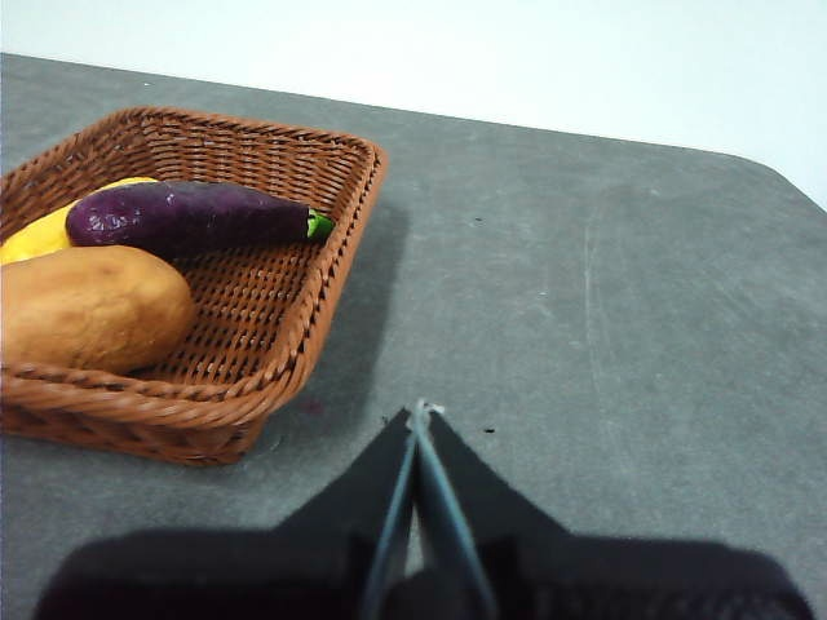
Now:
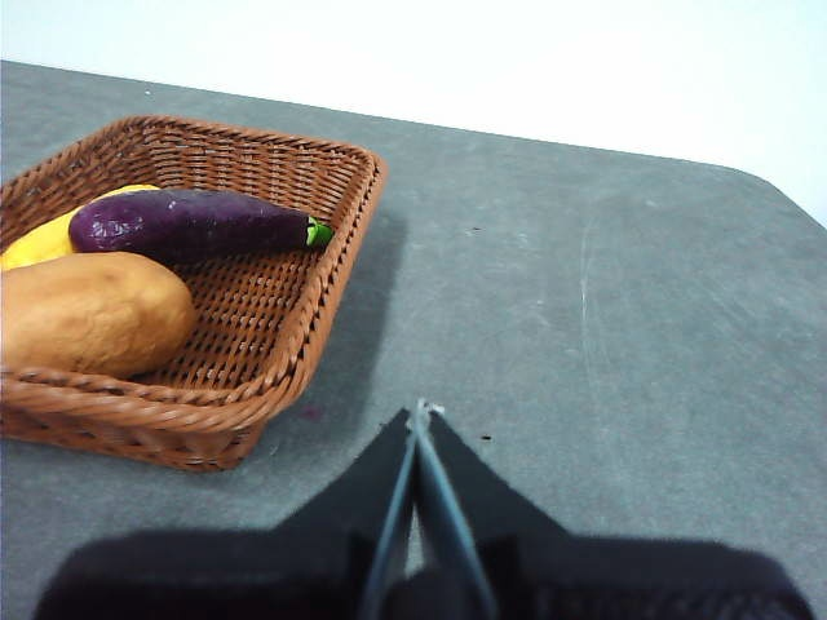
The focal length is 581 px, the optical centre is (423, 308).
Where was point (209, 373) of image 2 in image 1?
[210, 368]
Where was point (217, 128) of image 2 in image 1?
[216, 119]
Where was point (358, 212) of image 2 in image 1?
[359, 203]
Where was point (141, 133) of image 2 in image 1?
[139, 125]
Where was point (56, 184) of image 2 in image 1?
[53, 177]
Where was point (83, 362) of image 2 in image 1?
[81, 357]
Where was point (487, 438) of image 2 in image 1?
[490, 431]
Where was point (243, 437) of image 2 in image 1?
[243, 432]
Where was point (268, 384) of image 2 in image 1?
[267, 378]
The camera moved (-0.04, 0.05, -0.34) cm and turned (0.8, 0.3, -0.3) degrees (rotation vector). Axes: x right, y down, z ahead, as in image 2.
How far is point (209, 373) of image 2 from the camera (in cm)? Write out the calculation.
Match in image 1: (210, 368)
Lens distortion: small
Without the rotation = (210, 368) rotated by (-0.8, -0.3, 0.3) degrees = (206, 375)
Parallax in x = 206 - 209 = -3 px, too small to triangulate
Depth ≈ 28.6 cm
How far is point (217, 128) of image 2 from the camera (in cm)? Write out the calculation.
Match in image 1: (216, 119)
Lens distortion: small
Without the rotation = (216, 119) rotated by (-0.8, -0.3, 0.3) degrees = (214, 127)
Parallax in x = 214 - 217 = -3 px, too small to triangulate
Depth ≈ 40.7 cm
